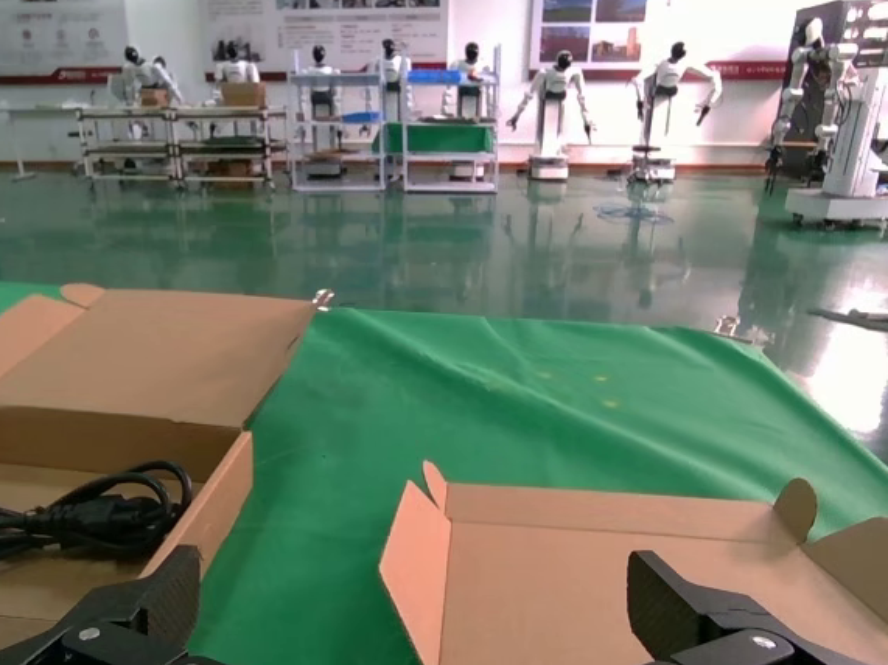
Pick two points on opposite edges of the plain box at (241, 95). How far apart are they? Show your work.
Actual size ≈ 38.6 cm
Opposite edges: (221, 95), (265, 95)
Size in pixels = 265 − 221 = 44 px
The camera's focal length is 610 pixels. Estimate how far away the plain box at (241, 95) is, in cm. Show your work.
Distance = focal length × actual size ÷ size in pixels = 610 × 38.6 ÷ 44 = 535.1 cm
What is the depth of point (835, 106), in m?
4.60
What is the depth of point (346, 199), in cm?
512.9
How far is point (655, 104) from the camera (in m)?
5.16
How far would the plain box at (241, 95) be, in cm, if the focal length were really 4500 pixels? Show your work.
Distance = focal length × actual size ÷ size in pixels = 4500 × 38.6 ÷ 44 = 3947.7 cm
